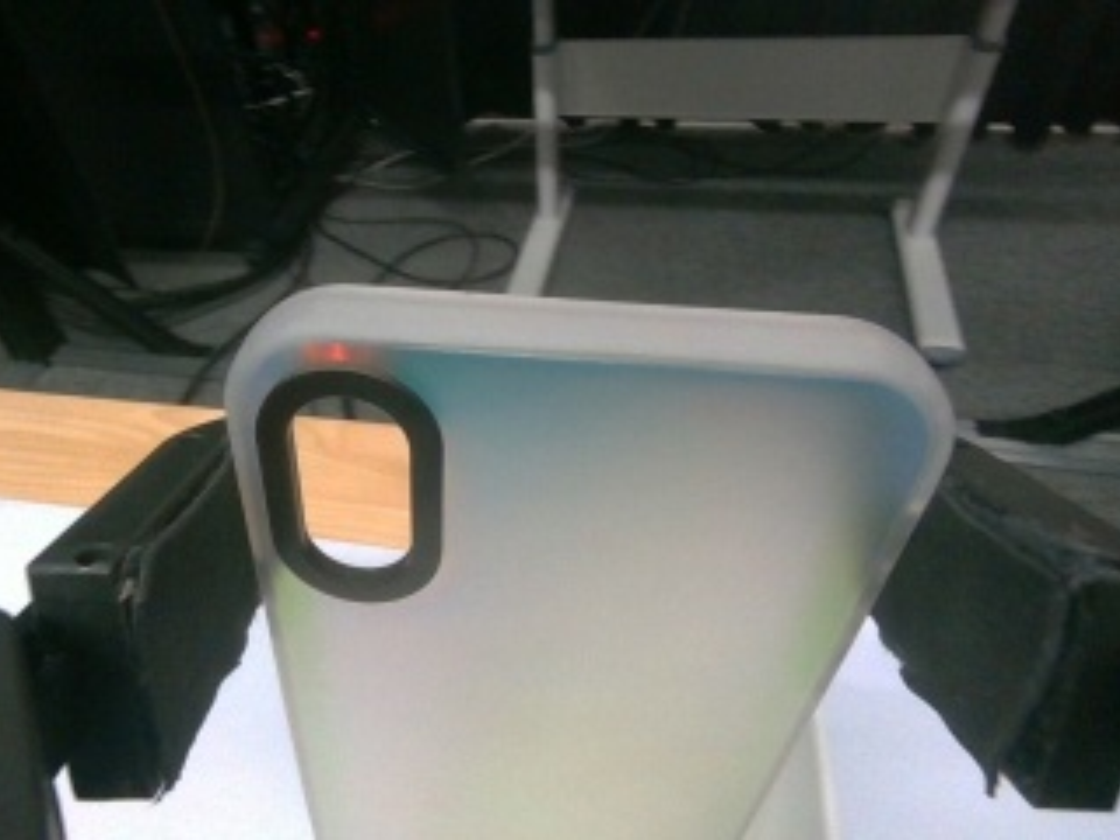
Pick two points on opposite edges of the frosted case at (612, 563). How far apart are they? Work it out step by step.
Actual size ≈ 6.5 cm
Edges: (257, 563), (894, 563)
Size in the image = 894 - 257 = 637 px
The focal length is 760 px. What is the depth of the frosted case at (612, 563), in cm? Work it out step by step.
Distance from the camera = focal length · actual size / size in the image = 760 · 6.5 / 637 = 7.8 cm
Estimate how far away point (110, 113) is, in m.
1.325
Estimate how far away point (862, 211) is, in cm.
166.5
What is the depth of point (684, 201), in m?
1.756
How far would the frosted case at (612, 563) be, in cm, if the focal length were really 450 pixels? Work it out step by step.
Distance from the camera = focal length · actual size / size in the image = 450 · 6.5 / 637 = 4.6 cm
